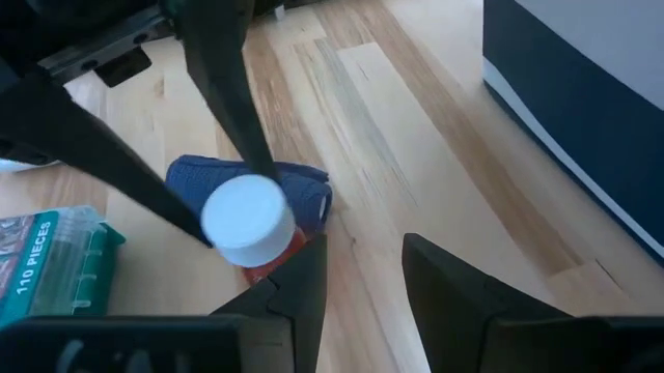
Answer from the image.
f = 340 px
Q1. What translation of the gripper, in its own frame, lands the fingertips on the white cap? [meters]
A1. 0.040 meters to the left, 0.004 meters up, 0.010 meters forward

